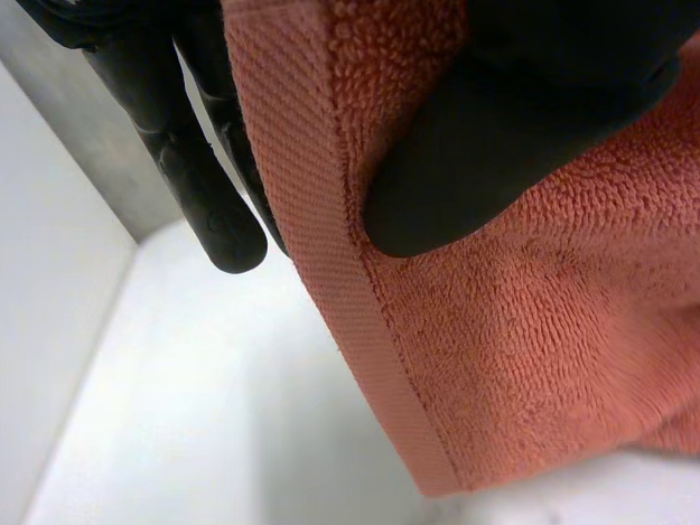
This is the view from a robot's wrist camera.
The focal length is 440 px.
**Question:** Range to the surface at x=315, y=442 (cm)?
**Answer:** ~26.8 cm

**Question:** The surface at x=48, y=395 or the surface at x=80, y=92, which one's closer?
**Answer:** the surface at x=48, y=395

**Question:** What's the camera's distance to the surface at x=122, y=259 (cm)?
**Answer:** ~61.2 cm

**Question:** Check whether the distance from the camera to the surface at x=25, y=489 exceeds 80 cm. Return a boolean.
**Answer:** false

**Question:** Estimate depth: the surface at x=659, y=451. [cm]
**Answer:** ~19.1 cm

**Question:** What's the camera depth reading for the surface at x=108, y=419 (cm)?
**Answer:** ~36.9 cm

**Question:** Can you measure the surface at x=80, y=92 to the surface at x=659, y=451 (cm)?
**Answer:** ~70.6 cm

